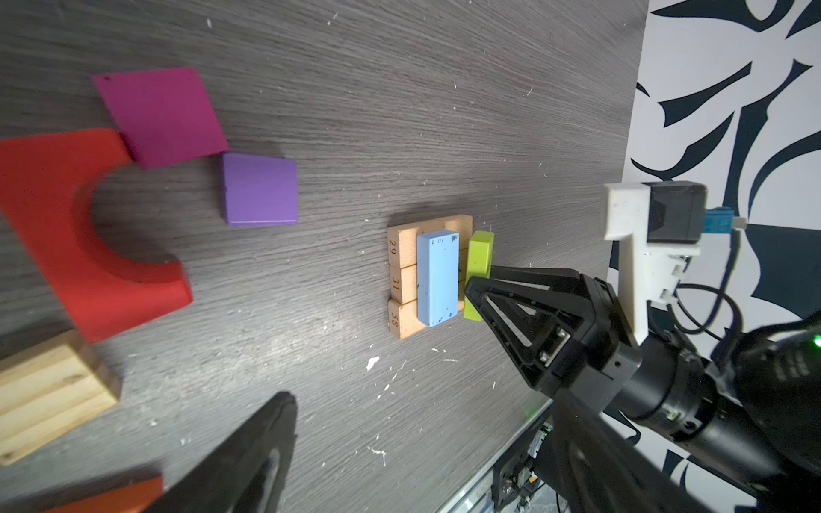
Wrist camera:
[request] If the purple block @ <158, 104> and the blue block @ <437, 246> traded places, would the blue block @ <437, 246> then be on the right or left of the purple block @ <158, 104> in the photo?
a. left b. right
[reply] a. left
[request] If this photo were rotated 90 degrees clockwise, would the blue block @ <437, 246> be above or below the purple block @ <158, 104>?
a. above b. below
[reply] b. below
[request] If you ran a tape measure from the lens to each object, which of the purple block @ <158, 104> or the blue block @ <437, 246> would give the larger reading?
a. the blue block b. the purple block
[reply] a. the blue block
